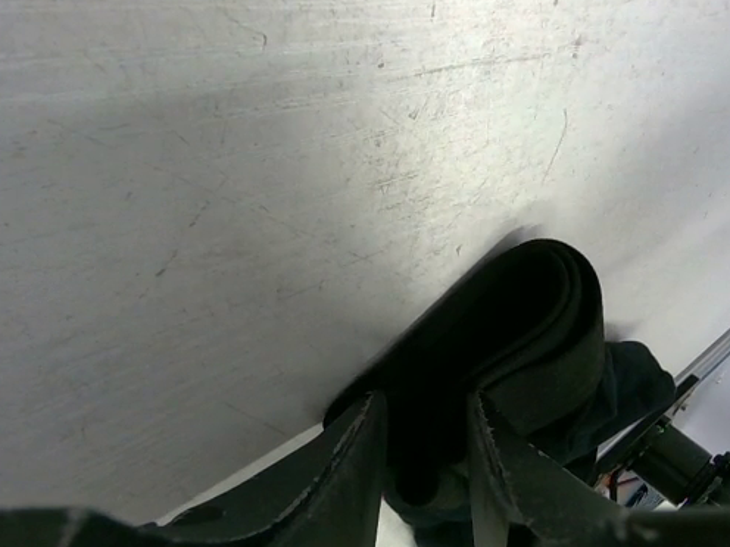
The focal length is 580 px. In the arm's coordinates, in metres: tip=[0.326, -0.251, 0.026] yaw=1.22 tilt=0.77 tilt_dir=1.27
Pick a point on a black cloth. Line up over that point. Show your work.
Black cloth: pixel (512, 335)
Spot straight below the gripper: (402, 380)
Error right in the image ≈ 0.032 m
Error up in the image ≈ 0.000 m
Image right, in the arm's axes = (cos(yaw), sin(yaw)) = (cos(1.22), sin(1.22)) = (0.344, 0.939)
Image up, in the arm's axes = (-sin(yaw), cos(yaw)) = (-0.939, 0.344)
Move = error right × image right + error up × image up = 0.032 × (0.344, 0.939) + 0.000 × (-0.939, 0.344) = (0.011, 0.030) m
Target = tip + move = (0.326, -0.251) + (0.011, 0.030) = (0.337, -0.221) m
Distance to move = √(0.011² + 0.030²) = 0.032 m
Already lined up (within 0.02 m)? 0.032 ≥ 0.02, so no
